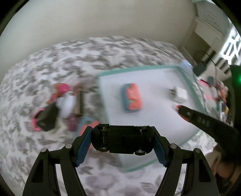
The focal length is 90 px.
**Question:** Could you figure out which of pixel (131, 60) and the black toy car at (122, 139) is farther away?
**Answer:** pixel (131, 60)

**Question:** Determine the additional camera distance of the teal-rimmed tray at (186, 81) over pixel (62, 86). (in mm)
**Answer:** 71 mm

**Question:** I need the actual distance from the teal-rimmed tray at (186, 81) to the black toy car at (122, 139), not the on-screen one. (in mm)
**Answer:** 316 mm

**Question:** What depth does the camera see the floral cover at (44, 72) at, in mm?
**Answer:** 249 mm

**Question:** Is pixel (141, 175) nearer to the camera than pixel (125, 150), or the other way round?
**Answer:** pixel (125, 150)

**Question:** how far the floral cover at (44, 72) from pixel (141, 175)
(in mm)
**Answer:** 442 mm

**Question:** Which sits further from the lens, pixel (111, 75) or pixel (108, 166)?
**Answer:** pixel (111, 75)

